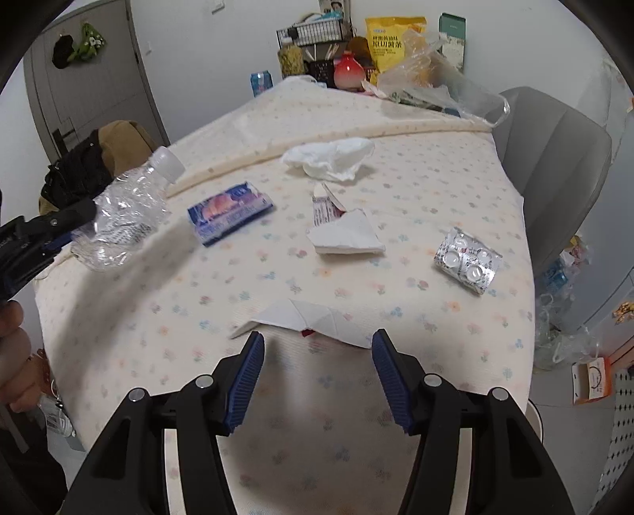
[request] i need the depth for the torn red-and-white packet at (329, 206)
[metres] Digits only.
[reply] 0.20
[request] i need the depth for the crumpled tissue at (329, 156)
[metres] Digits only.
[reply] 0.22
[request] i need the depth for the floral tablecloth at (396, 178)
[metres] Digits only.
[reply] 0.24
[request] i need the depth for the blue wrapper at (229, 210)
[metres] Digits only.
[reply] 0.20
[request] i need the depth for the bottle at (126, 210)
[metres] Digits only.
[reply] 0.14
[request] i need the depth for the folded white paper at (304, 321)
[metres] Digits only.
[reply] 0.14
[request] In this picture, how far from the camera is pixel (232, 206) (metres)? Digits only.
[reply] 0.20
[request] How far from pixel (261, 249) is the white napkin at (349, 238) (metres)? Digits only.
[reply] 0.08
